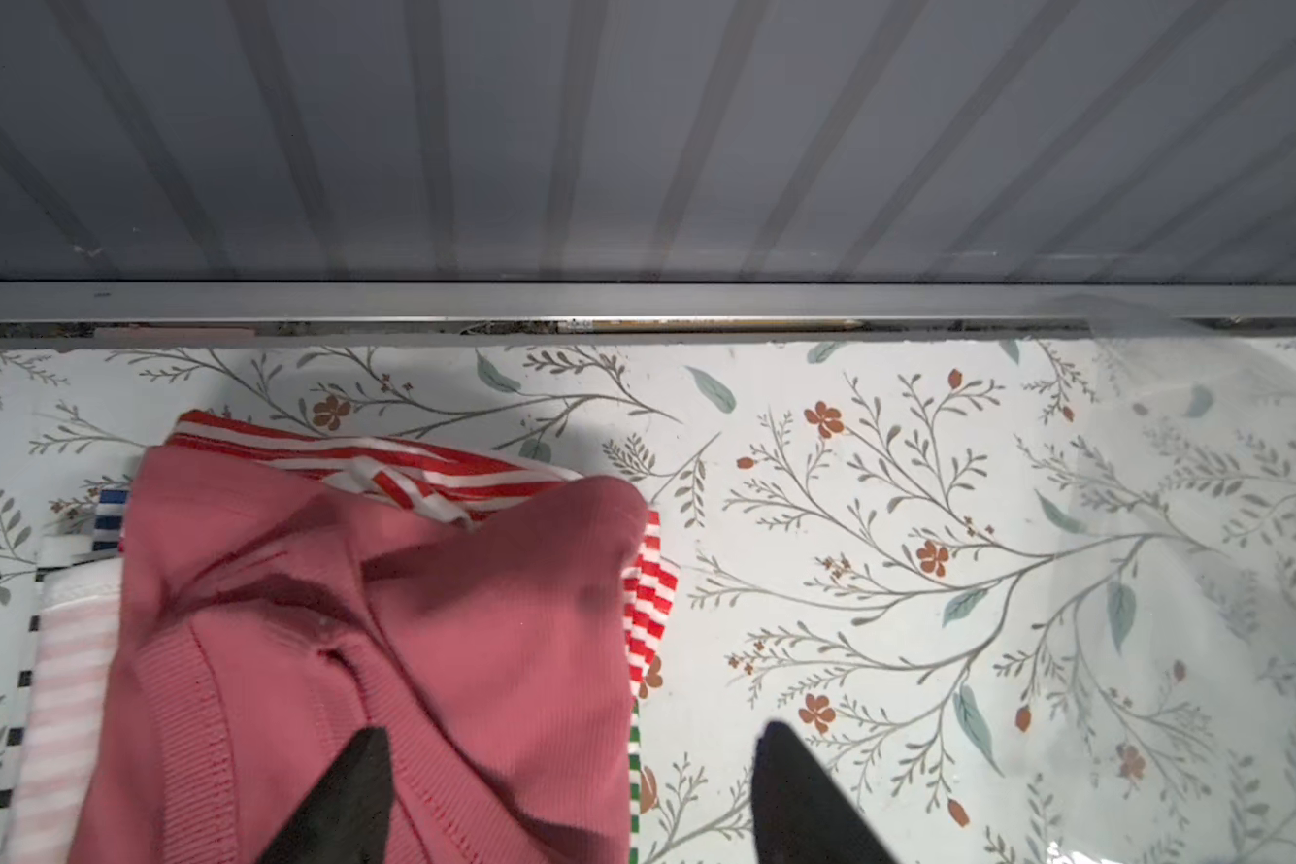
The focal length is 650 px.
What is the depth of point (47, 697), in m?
0.20
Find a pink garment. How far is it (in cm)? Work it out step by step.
Pixel: (318, 616)
Opposite edges: (106, 708), (626, 731)
Apparent size = √((626 - 106)² + (731 - 708)²) = 521 px
Real size ≈ 15.9 cm
Distance = focal length · real size / apparent size = 650 · 15.9 / 521 = 19.8 cm
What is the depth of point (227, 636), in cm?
19.9
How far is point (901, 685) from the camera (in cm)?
28.0
